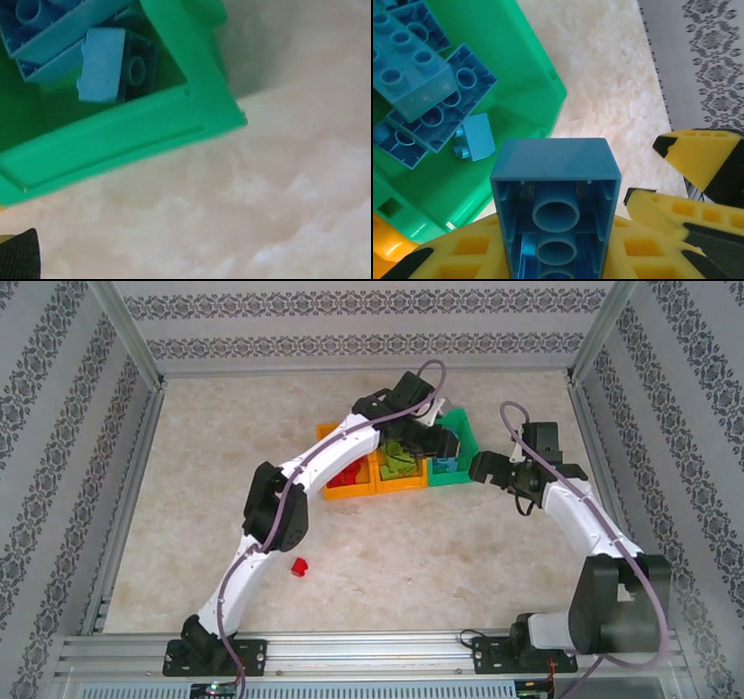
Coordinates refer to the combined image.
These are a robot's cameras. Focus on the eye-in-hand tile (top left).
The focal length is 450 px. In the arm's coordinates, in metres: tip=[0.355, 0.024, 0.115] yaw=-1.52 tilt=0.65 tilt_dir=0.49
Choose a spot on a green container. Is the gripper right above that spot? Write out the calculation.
Green container: pixel (111, 141)
Where the gripper would land: (320, 201)
Error right in the picture ≈ -0.078 m
Error up in the picture ≈ 0.026 m
Picture right, in the arm's axes = (cos(yaw), sin(yaw)) = (cos(-1.52), sin(-1.52)) = (0.051, -0.999)
Picture up, in the arm's axes = (-sin(yaw), cos(yaw)) = (0.999, 0.051)
Move = error right × picture right + error up × picture up = -0.078 × (0.051, -0.999) + 0.026 × (0.999, 0.051) = (0.022, 0.079) m
Goal = tip + move = (0.355, 0.024) + (0.022, 0.079) = (0.377, 0.103) m
Distance to move = √(0.022² + 0.079²) = 0.082 m
Lined up (within 0.02 m)? 0.082 ≥ 0.02, so no
